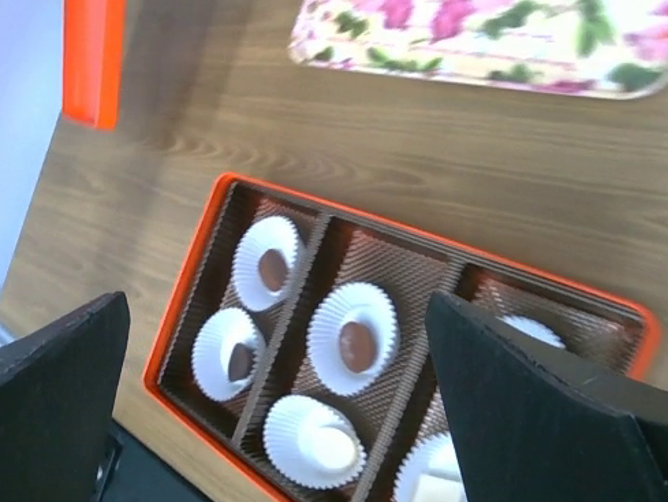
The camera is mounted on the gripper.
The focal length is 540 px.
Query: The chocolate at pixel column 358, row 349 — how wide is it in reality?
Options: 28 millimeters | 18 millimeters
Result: 28 millimeters
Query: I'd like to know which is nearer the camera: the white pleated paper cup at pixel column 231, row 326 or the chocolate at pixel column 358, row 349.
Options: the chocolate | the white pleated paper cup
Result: the chocolate
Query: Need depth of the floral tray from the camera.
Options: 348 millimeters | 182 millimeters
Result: 348 millimeters
